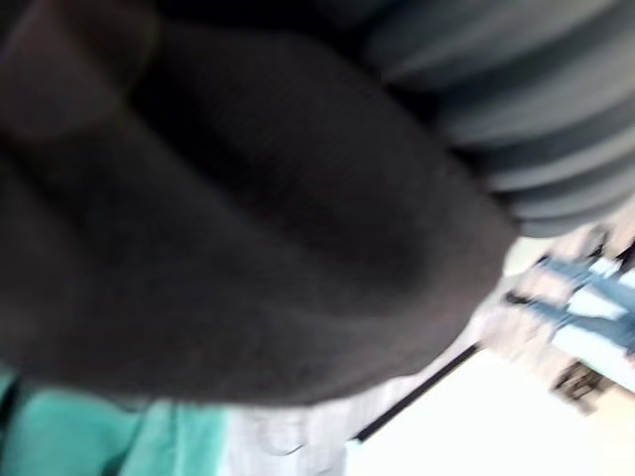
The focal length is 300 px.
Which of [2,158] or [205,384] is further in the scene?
[205,384]

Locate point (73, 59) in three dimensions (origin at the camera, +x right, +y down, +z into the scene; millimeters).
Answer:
(-39, -29, 46)

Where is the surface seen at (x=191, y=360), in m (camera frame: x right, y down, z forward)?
(-0.029, 0.024, 0.065)

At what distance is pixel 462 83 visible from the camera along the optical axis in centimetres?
5.8

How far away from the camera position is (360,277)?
0.214ft

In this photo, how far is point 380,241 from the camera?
64mm

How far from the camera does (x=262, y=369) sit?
0.075m

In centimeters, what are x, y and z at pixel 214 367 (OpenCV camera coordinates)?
(-2.5, 2.7, 6.8)

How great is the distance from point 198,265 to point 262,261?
1.3cm

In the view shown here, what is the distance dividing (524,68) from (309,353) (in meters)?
0.075

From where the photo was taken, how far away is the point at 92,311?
0.055 m

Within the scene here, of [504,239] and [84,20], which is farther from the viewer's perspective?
[504,239]

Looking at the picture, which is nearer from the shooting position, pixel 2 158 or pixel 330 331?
pixel 2 158

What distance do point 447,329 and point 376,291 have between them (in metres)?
0.031

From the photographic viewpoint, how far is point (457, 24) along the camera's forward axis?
49mm

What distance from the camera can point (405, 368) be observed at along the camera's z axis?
8.6 centimetres

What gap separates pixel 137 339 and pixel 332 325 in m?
0.041

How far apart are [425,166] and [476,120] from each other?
0.013 metres

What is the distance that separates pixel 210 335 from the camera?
6.6 centimetres

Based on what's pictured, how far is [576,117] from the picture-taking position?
0.057 metres

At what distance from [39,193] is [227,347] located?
0.145ft
